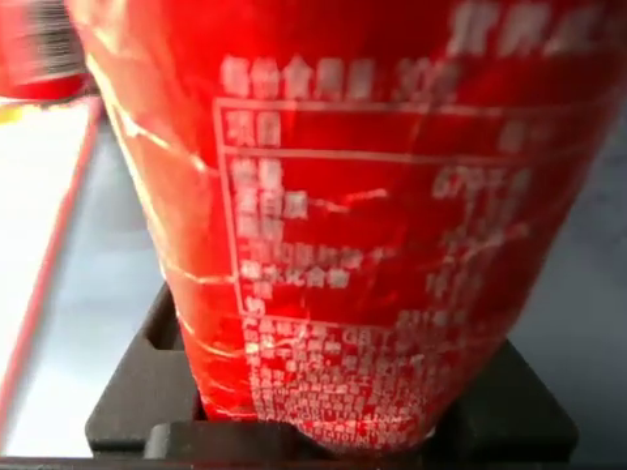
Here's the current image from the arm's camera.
Which one is more in the foreground, point (596, 205) or point (584, 388)?
a. point (584, 388) b. point (596, 205)
Answer: a. point (584, 388)
distance point (596, 205) and point (136, 321)
a. 6.6 cm b. 25.0 cm c. 16.1 cm d. 10.3 cm
Answer: b. 25.0 cm
Tell me how far into the scene point (29, 69) sits, measured from the camera.
a. 7.9 cm b. 17.0 cm
Answer: b. 17.0 cm
What depth does the camera see point (604, 381) at?
a. 29.7 cm b. 20.3 cm
Answer: b. 20.3 cm
Could you estimate how far point (67, 260) is from the camera?
a. 57.2 cm b. 23.6 cm c. 89.1 cm d. 36.8 cm
Answer: b. 23.6 cm
Is point (136, 321) in front of point (33, 413), as seen from the camera?
a. No b. Yes
Answer: a. No
